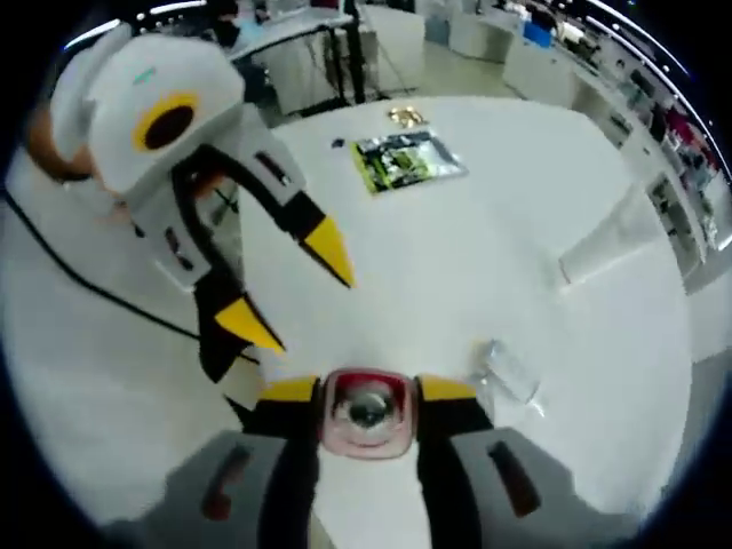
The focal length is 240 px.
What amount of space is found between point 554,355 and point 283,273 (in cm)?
35.7

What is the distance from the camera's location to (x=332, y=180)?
32.2 cm

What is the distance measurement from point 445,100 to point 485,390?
544mm

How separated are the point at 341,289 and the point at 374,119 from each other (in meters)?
0.32

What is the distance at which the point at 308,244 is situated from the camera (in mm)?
134

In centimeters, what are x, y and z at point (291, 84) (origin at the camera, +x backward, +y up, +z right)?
(-128.3, 137.4, -55.8)

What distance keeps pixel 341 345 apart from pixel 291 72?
6.017 feet

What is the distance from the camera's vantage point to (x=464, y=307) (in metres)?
0.25

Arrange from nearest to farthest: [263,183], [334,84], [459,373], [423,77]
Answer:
[263,183] < [459,373] < [334,84] < [423,77]

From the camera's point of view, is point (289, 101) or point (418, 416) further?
point (289, 101)

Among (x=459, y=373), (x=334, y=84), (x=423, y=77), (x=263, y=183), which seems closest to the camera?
(x=263, y=183)

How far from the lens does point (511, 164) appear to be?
0.33m

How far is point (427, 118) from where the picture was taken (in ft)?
1.23

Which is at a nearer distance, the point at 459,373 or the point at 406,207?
the point at 459,373

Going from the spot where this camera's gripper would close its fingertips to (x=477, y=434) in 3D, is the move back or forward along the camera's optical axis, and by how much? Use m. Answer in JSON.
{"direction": "back", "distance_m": 0.070}

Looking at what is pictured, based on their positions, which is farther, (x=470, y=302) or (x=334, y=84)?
(x=334, y=84)

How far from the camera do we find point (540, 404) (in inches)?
7.15

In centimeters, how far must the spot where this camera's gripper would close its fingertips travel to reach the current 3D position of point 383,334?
11.8

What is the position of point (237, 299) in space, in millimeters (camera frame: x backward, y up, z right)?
(-117, -15, -71)

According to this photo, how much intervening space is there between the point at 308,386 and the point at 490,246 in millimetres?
271

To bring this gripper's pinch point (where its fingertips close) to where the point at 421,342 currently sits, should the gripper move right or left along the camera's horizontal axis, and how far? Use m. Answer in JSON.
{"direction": "right", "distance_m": 0.045}

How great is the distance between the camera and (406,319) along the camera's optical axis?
9.84 inches

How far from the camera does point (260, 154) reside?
11.1cm

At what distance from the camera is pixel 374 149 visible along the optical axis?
0.34 m

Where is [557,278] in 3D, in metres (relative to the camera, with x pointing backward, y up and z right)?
(-0.257, -0.009, 0.265)

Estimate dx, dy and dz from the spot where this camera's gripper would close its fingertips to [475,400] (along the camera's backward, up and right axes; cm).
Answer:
(4.9, 0.4, 3.2)

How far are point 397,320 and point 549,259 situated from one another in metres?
0.24
